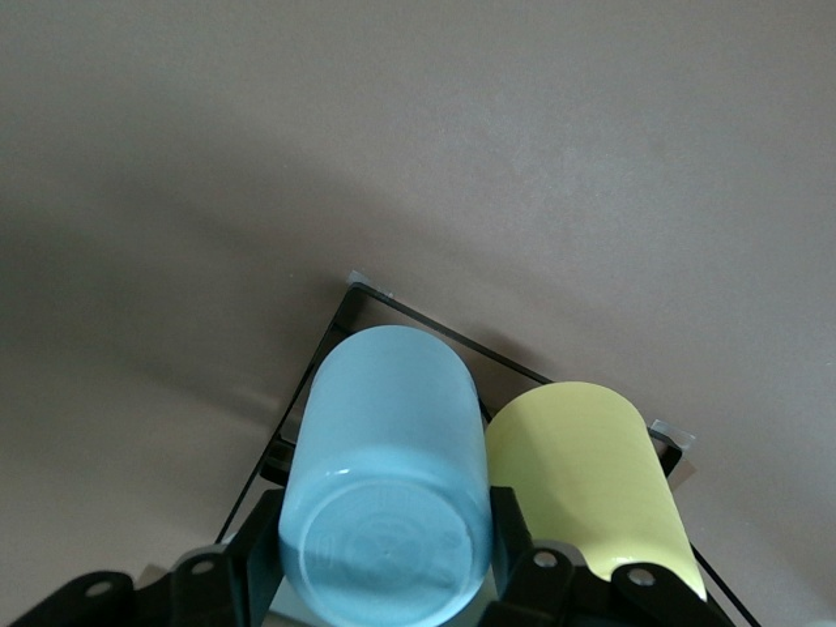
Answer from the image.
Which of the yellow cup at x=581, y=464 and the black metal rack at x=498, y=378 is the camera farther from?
black metal rack
